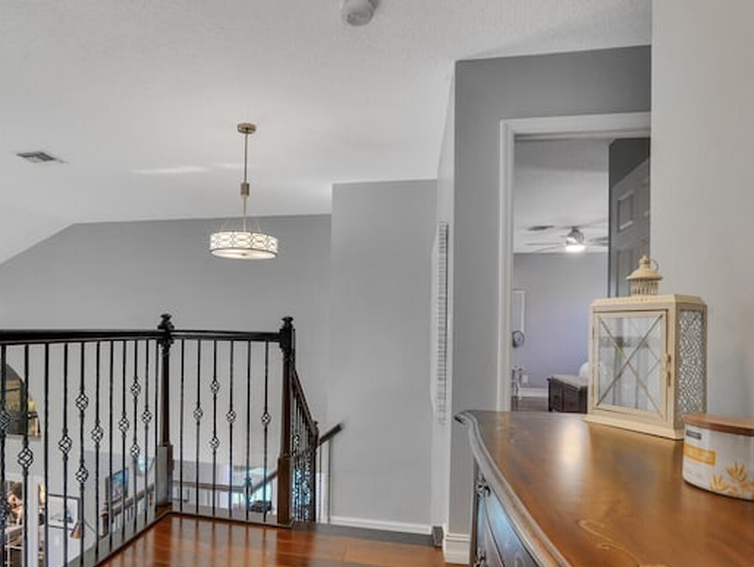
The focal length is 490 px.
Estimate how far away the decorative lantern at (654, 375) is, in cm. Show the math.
Edge pixels: (650, 294), (651, 435)
Physical span ≈ 30.3 cm
Span in the image = √((651 - 650)² + (435 - 294)²) = 141 px
Depth = focal length · physical span / span in the image = 490 · 30.3 / 141 = 105.3 cm
